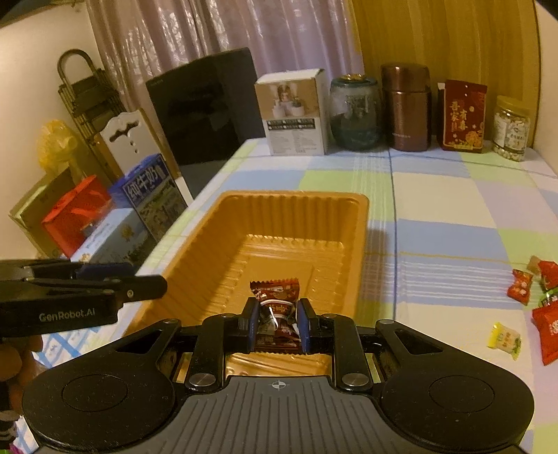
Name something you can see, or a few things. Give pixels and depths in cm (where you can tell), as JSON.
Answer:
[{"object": "small yellow candy", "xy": [504, 341]}, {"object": "brown-wrapped candy", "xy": [276, 297], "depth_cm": 14.4}, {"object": "tabletop", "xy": [436, 210], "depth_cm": 35.7}]

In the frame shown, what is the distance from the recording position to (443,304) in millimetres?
244

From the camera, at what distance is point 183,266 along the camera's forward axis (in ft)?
0.97

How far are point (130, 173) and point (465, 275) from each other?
93.5 cm

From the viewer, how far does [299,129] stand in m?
0.53

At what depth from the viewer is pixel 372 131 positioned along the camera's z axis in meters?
0.51

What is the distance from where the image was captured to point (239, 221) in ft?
1.27

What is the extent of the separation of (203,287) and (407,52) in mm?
638

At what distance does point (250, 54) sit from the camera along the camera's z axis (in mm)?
815

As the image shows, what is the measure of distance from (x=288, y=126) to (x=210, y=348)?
542 millimetres

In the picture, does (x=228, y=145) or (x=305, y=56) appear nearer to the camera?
(x=228, y=145)

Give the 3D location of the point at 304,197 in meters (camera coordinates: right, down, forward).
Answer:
(0.035, -0.058, 0.339)

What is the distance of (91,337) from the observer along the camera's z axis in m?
0.31

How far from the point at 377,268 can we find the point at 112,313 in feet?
0.95

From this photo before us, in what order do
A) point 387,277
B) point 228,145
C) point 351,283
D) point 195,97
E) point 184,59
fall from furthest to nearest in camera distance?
point 184,59 → point 228,145 → point 195,97 → point 387,277 → point 351,283

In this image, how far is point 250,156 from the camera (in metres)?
0.62

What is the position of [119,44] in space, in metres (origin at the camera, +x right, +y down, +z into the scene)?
(-1.195, -1.479, 1.262)

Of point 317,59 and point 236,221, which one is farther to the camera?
point 317,59
